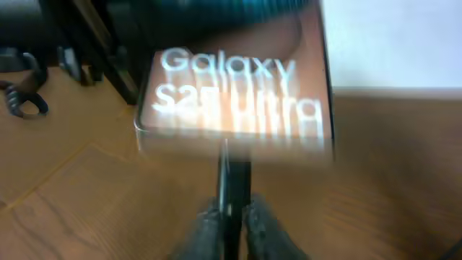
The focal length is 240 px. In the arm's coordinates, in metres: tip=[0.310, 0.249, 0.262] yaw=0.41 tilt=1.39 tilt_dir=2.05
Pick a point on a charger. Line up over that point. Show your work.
Charger: pixel (235, 175)
Spot straight below the gripper: (228, 215)
Error right in the picture ≈ 0.009 m
Error up in the picture ≈ 0.005 m
Picture right, in the arm's axes = (cos(yaw), sin(yaw)) = (cos(0.41), sin(0.41)) = (0.917, 0.399)
Picture up, in the arm's axes = (-sin(yaw), cos(yaw)) = (-0.399, 0.917)
Move = error right * picture right + error up * picture up = 0.009 * (0.917, 0.399) + 0.005 * (-0.399, 0.917) = (0.006, 0.008) m
Goal = tip + move = (0.310, 0.249) + (0.006, 0.008) = (0.316, 0.257) m
Length of the move = sqrt(0.006^2 + 0.008^2) = 0.010 m
Lined up already (within 0.02 m)? 0.010 < 0.02, so yes
